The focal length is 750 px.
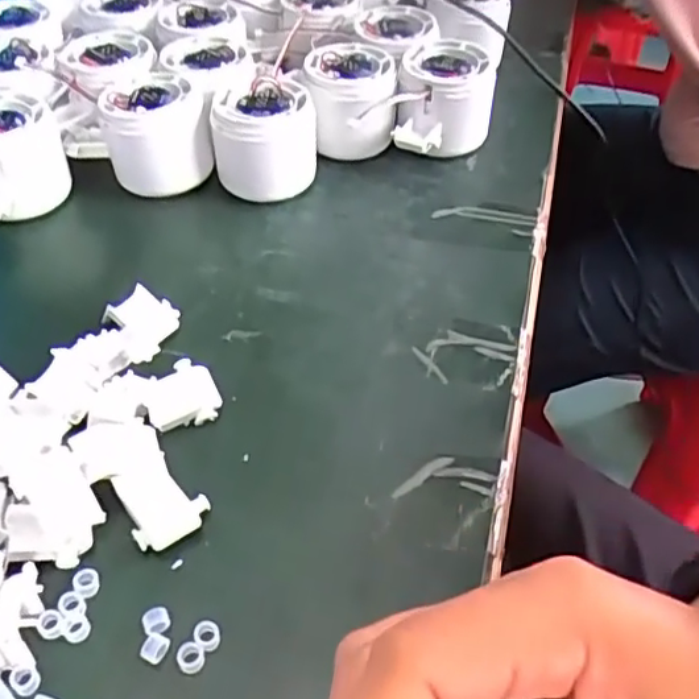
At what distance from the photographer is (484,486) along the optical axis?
0.995 ft

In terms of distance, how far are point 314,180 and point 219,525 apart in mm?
231

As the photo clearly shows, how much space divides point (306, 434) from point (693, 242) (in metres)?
0.504

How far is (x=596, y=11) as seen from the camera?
1547mm

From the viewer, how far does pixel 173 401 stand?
0.321 m

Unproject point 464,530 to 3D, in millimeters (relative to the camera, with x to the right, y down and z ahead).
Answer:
(44, 69, 286)

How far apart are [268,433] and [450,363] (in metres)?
0.091

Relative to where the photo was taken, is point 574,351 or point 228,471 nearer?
point 228,471

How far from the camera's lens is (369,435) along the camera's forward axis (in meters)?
0.321

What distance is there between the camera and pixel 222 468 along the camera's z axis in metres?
0.308

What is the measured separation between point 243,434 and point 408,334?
0.314ft

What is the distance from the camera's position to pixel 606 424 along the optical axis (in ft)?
4.274

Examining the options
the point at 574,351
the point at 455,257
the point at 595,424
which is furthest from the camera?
the point at 595,424

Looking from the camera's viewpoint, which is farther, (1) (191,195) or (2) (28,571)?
(1) (191,195)

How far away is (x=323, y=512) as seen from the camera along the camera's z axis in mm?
293

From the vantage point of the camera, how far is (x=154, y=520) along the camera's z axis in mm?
283

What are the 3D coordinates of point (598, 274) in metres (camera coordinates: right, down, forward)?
(0.230, -0.069, 0.696)

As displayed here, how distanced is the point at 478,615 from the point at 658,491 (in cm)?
80.5

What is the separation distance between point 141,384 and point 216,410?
0.115 feet

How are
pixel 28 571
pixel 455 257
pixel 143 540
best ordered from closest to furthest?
pixel 28 571 < pixel 143 540 < pixel 455 257

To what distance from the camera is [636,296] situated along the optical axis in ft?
2.303

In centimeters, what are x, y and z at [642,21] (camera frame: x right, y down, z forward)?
(66.2, -74.0, 170.8)

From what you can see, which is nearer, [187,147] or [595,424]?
[187,147]
